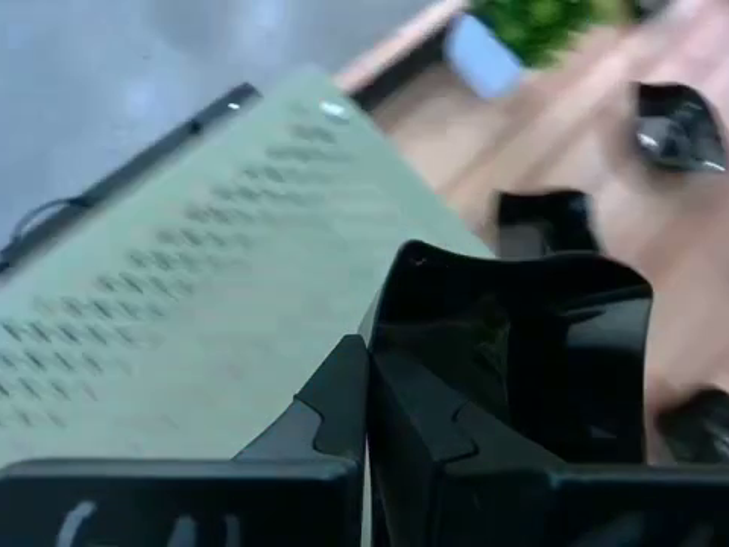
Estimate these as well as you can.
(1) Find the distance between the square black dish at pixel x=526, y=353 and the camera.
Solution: 14.9 cm
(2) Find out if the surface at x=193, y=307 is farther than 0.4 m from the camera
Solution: Nope
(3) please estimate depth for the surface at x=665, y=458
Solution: 39.0 cm
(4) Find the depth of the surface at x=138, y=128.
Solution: 122.3 cm
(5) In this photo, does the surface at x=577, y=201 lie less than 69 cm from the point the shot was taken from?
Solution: Yep
